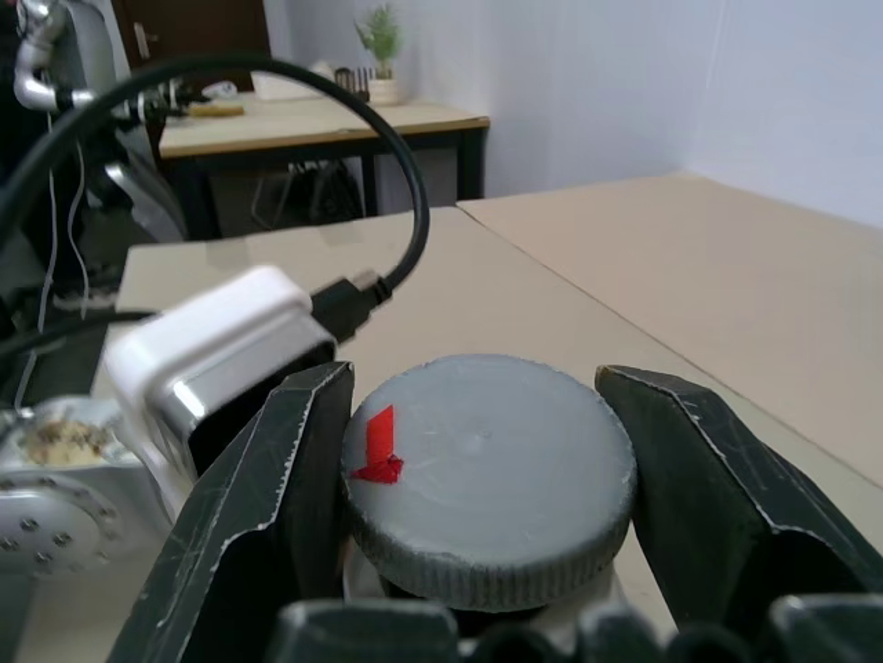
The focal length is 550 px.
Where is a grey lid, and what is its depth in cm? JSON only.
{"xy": [483, 471], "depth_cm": 7.9}
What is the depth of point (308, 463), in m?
0.07
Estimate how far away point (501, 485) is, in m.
0.08
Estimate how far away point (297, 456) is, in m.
0.07
